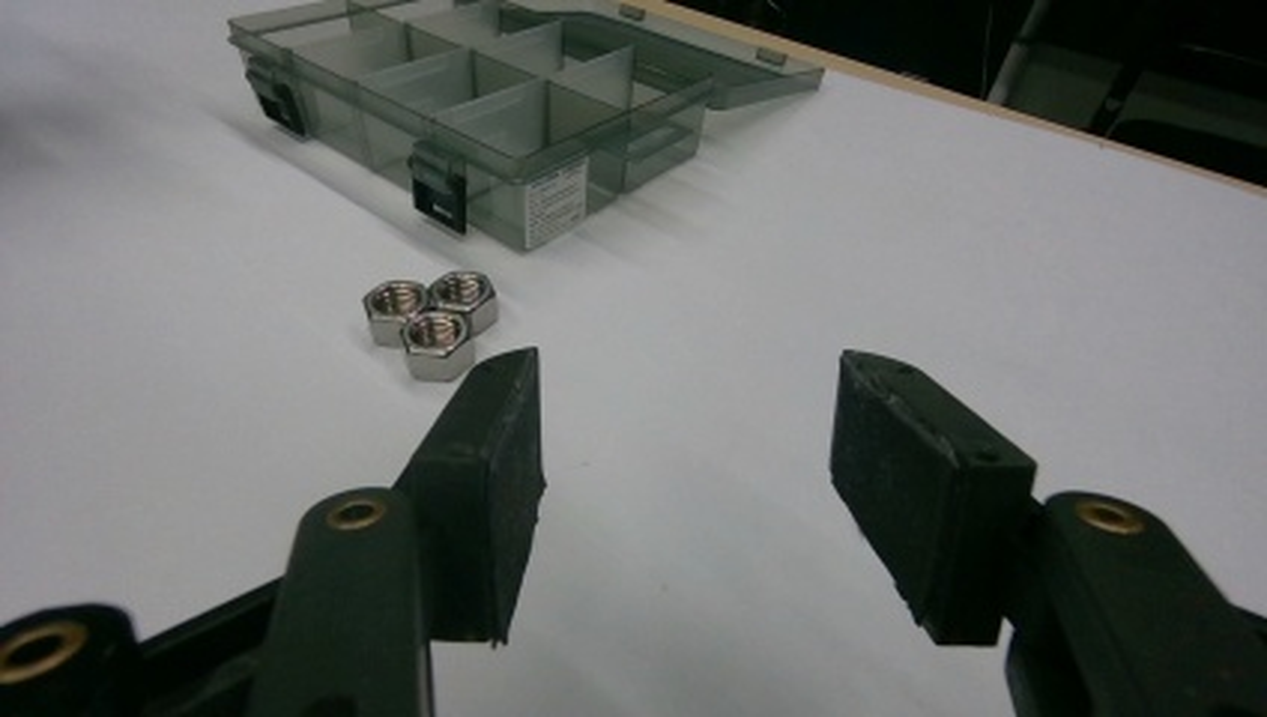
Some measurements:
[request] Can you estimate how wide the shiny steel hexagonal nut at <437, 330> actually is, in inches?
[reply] Around 0.8 inches, I'd say.
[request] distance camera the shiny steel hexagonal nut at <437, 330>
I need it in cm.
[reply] Close to 20.9 centimeters.
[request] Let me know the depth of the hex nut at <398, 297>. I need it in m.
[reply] It's 0.217 meters away.
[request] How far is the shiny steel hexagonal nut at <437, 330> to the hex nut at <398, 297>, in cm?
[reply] ~2.1 centimeters
